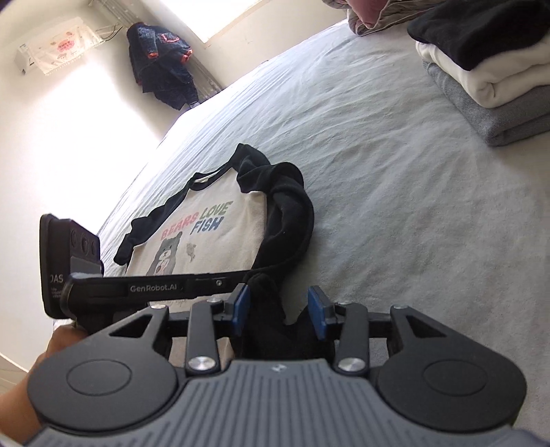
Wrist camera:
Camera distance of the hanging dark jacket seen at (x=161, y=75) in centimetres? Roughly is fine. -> 199 centimetres
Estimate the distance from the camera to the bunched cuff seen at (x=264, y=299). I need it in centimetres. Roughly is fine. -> 16 centimetres
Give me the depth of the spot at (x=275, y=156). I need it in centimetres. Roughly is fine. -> 39 centimetres
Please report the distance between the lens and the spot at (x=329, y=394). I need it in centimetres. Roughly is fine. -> 5 centimetres
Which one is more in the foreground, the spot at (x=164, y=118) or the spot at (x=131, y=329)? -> The spot at (x=131, y=329)
